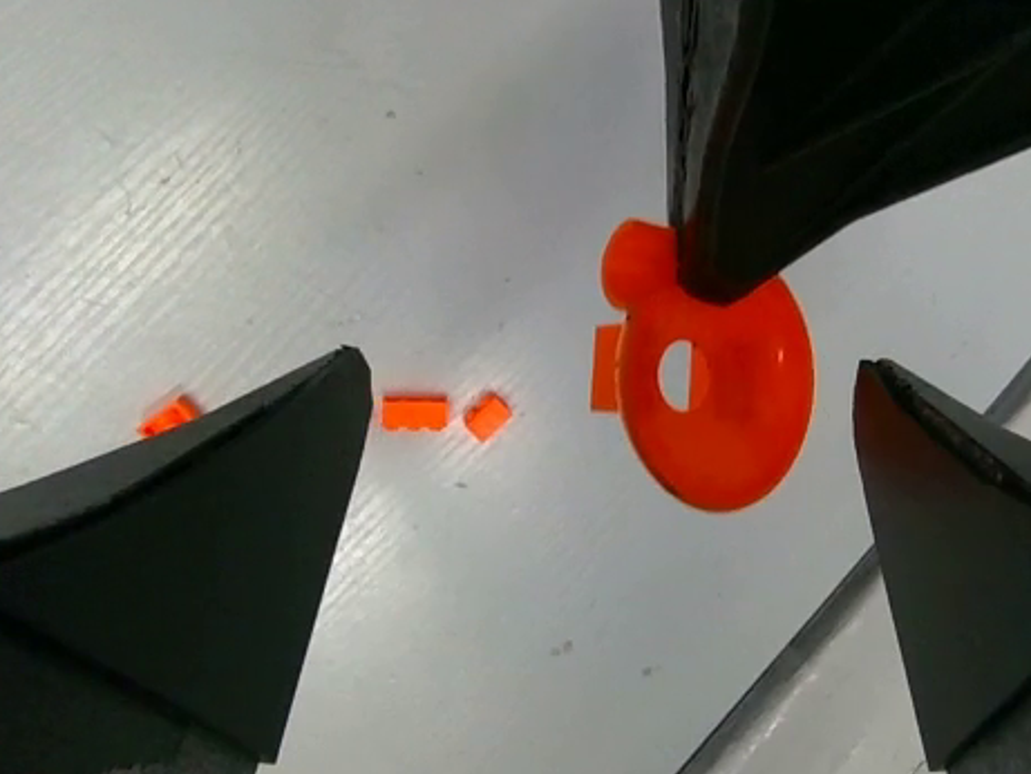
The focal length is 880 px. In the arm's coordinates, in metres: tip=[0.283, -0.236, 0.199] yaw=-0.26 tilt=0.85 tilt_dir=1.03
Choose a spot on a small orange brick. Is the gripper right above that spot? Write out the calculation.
Small orange brick: pixel (490, 412)
Going straight down, the gripper lands at: (603, 367)
Error right in the picture ≈ 0.002 m
Error up in the picture ≈ -0.052 m
Picture right, in the arm's axes = (cos(yaw), sin(yaw)) = (cos(-0.26), sin(-0.26)) = (0.966, -0.257)
Picture up, in the arm's axes = (-sin(yaw), cos(yaw)) = (0.257, 0.966)
Move = error right × picture right + error up × picture up = 0.002 × (0.966, -0.257) + (-0.052) × (0.257, 0.966) = (-0.011, -0.051) m
New position = tip + move = (0.283, -0.236) + (-0.011, -0.051) = (0.272, -0.287) m
Length of the move = √((-0.011)² + (-0.051)²) = 0.052 m
Lined up (within 0.02 m)? 0.052 ≥ 0.02, so no
